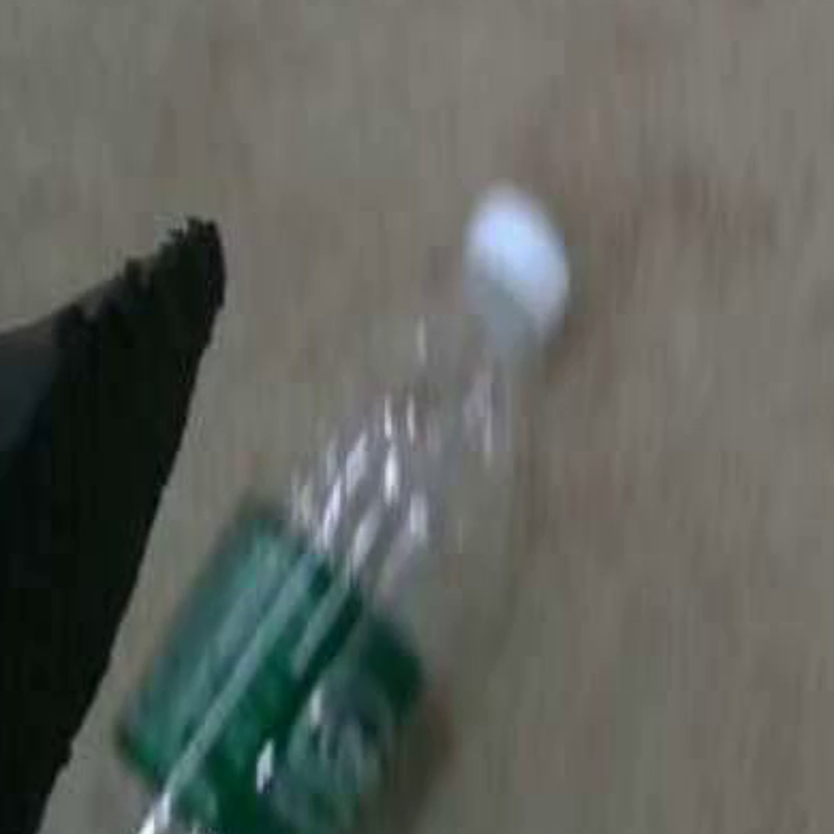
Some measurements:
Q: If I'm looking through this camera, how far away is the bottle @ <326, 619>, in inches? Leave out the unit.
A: 9.6
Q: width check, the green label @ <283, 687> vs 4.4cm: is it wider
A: yes
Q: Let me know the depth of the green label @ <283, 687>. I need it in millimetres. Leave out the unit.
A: 238
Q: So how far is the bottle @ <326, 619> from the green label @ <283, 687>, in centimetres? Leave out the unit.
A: 1.5
